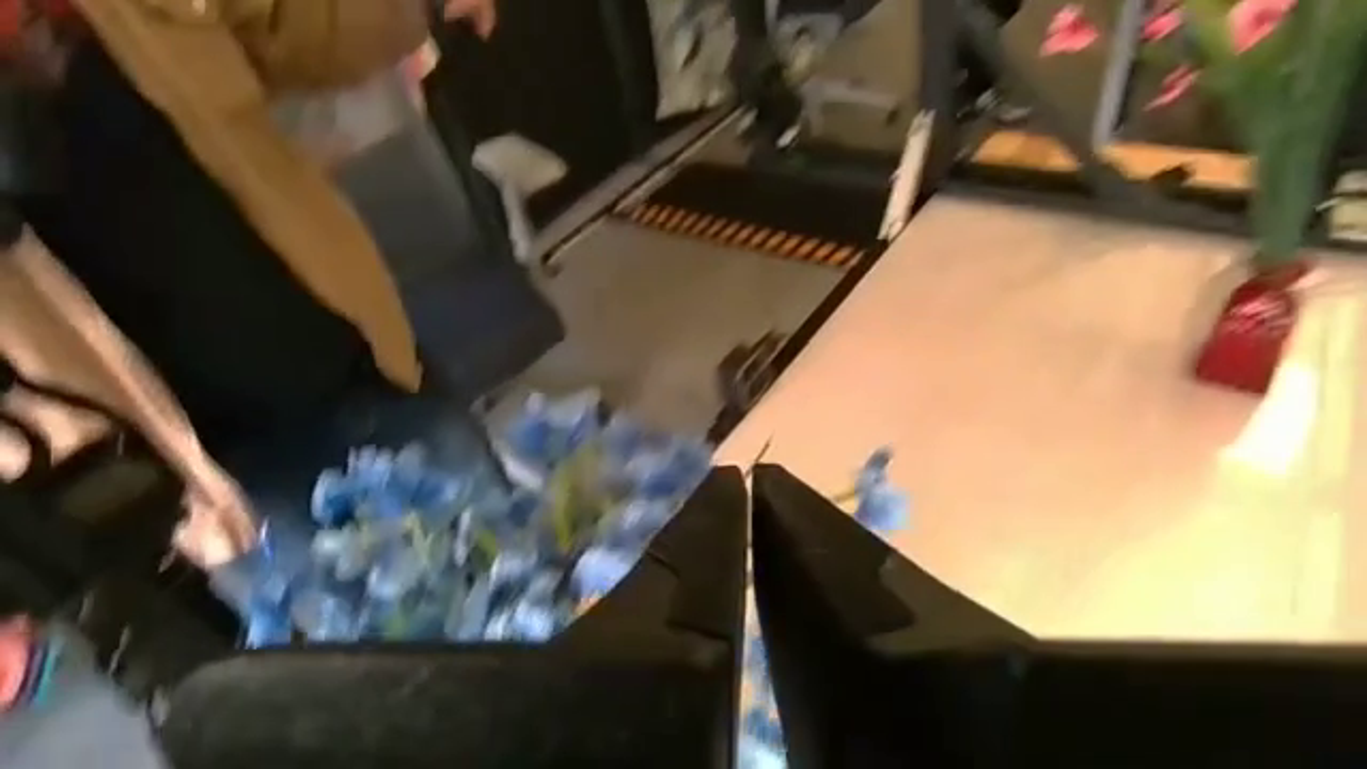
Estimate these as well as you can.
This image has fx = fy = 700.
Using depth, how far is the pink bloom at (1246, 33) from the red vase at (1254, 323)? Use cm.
~22.4 cm
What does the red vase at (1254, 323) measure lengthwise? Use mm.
~100 mm
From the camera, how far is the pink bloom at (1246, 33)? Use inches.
~17.5 in
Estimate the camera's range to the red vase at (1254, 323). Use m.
~0.545 m
